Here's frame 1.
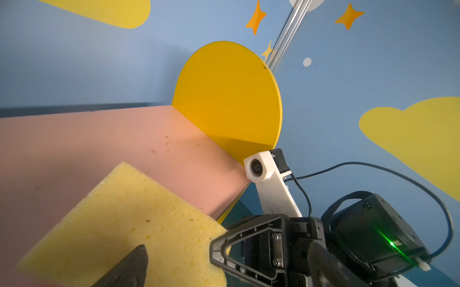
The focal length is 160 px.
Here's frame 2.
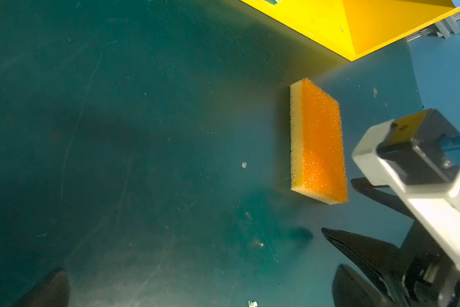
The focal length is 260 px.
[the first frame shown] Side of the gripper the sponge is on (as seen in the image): left
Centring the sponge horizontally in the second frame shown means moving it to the left.
